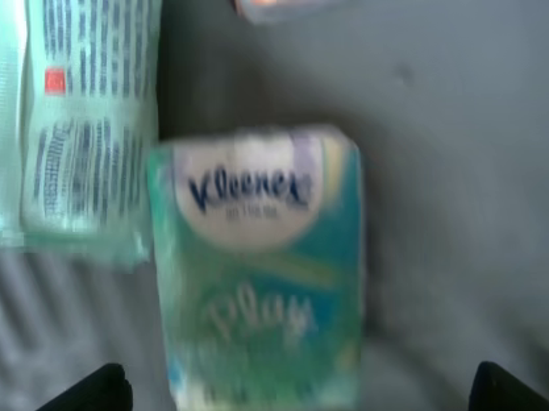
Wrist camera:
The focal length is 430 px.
Compute the lateral displacement of the green packet at (17, 86) from the center of the fingertips. Roughly is fine. Left 0.06 m.
If the hand keeps moving straight where it points, how far until the fingertips are level with the green packet at (17, 86)? Roughly is fine. ~0.04 m.
Does pointing the jaws straight at the green packet at (17, 86) require an upward or a downward shift in the gripper camera image? Up.
